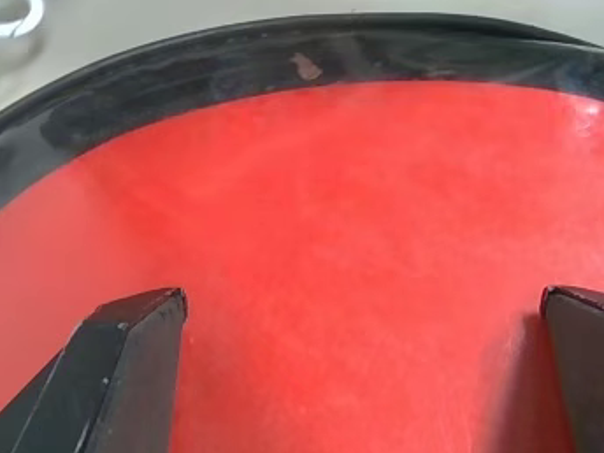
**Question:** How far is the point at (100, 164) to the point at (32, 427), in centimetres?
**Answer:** That's roughly 8.1 cm.

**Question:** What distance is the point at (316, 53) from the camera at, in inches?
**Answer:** Looks like 5.7 in.

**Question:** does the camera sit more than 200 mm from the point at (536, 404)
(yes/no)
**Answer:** no

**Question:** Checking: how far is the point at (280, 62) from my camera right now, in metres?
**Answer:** I'd say 0.145 m.

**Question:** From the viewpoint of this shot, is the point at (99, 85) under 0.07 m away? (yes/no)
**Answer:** no

